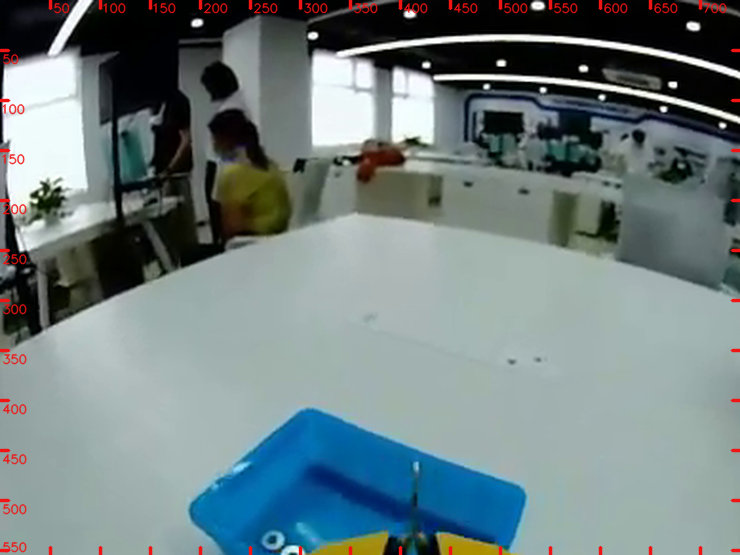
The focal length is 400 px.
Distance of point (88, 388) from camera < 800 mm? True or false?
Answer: true
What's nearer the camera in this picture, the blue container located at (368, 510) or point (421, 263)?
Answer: the blue container located at (368, 510)
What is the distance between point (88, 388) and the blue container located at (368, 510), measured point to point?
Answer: 370 mm
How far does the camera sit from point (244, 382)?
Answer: 400 mm
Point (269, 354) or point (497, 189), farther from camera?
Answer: point (497, 189)
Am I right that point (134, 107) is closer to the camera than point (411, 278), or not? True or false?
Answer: false
